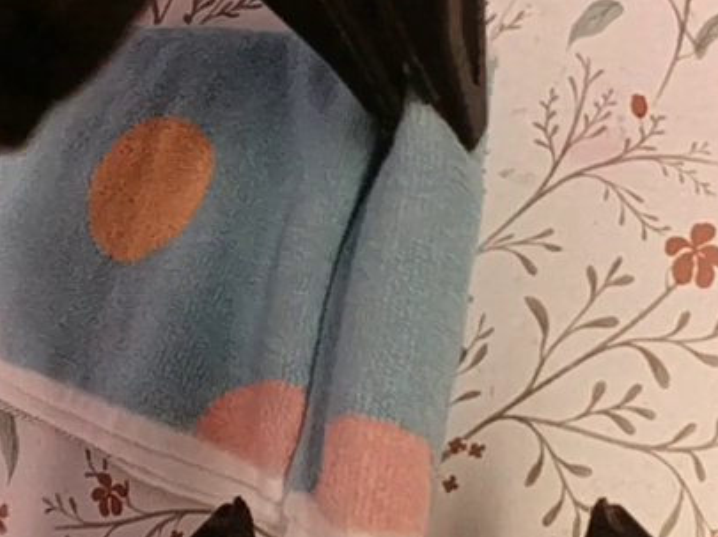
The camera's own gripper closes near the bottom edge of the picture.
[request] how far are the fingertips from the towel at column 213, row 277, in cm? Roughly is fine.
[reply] Approximately 9 cm.
